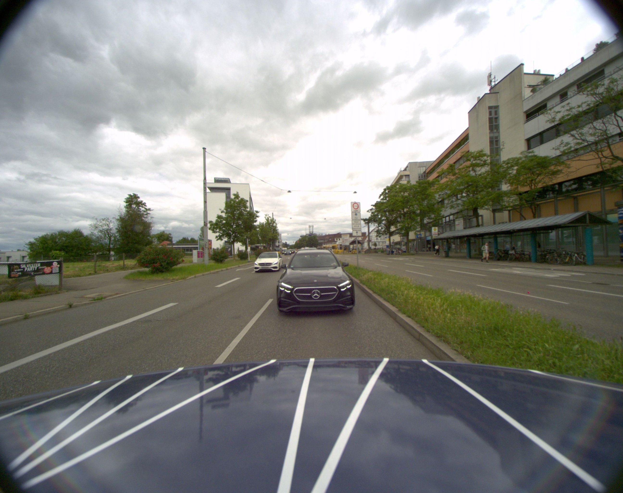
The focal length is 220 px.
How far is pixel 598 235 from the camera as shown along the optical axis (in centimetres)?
2122

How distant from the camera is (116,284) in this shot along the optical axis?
1136 centimetres

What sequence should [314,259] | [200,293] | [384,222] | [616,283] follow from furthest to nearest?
[384,222] > [616,283] > [200,293] > [314,259]

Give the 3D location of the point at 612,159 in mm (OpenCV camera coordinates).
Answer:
(23643, -7061, 17278)

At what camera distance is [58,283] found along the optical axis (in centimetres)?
855

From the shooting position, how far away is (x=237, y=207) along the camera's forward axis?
92.8ft

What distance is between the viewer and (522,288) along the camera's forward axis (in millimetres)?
8842

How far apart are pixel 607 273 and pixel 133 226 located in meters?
62.1

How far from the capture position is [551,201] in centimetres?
2461

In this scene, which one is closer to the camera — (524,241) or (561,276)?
(561,276)

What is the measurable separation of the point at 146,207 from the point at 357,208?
56.9 metres

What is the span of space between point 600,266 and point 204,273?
86.8 ft

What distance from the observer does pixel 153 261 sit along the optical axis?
13.3 m

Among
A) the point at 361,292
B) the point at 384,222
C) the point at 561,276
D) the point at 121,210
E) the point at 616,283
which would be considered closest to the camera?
the point at 361,292

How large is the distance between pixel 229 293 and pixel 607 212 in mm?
31321

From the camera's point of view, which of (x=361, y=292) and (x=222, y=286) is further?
(x=222, y=286)

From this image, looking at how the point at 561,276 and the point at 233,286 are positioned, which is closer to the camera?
the point at 233,286

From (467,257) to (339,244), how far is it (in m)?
49.8

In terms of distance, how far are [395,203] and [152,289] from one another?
33.6 meters

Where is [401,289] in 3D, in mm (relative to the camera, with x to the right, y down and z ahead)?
(2428, 1110, 6008)

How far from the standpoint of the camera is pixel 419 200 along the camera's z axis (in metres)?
34.3

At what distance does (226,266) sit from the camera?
19.4m

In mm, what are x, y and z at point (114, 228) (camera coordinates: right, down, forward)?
(-39728, -4024, 43891)
